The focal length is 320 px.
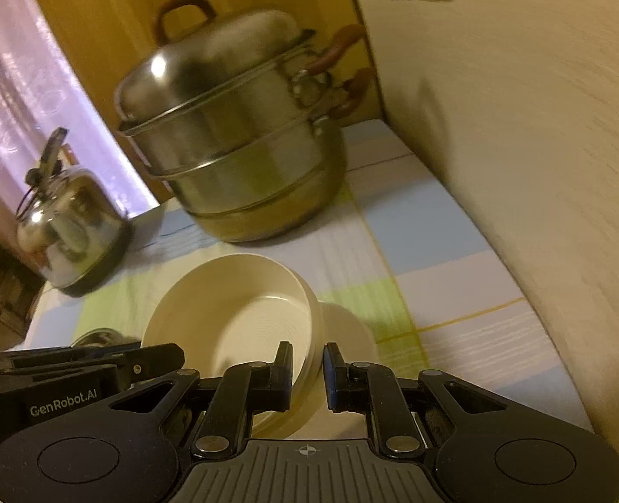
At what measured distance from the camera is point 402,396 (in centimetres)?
7.4

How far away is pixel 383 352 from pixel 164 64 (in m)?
0.362

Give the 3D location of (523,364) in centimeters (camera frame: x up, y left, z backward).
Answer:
(-9.5, -18.7, -22.6)

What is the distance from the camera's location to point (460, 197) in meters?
0.390

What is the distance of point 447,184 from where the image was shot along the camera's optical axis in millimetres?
419

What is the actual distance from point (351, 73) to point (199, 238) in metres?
0.392

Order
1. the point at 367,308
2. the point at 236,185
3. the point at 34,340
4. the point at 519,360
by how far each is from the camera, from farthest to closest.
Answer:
the point at 34,340 > the point at 236,185 > the point at 367,308 > the point at 519,360

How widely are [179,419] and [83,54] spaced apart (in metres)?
0.640

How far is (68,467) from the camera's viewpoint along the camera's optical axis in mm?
37

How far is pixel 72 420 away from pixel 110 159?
5.463 ft

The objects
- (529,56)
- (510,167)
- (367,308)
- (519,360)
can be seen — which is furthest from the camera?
(367,308)

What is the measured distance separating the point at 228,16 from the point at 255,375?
1.215ft

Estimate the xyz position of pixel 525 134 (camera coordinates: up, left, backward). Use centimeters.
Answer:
(9.7, -17.3, -20.8)

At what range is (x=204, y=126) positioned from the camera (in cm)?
30.8

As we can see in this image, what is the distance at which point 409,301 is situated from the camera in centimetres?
31.0

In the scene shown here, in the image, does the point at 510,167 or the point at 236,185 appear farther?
the point at 236,185

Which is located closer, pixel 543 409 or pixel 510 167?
pixel 543 409

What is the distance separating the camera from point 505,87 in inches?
8.14

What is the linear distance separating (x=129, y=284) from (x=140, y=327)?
0.112m

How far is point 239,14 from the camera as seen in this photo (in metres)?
0.283

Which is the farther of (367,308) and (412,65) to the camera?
(412,65)

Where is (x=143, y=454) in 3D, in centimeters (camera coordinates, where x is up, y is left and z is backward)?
(-3.8, 3.1, -4.7)

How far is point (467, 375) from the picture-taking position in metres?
0.240
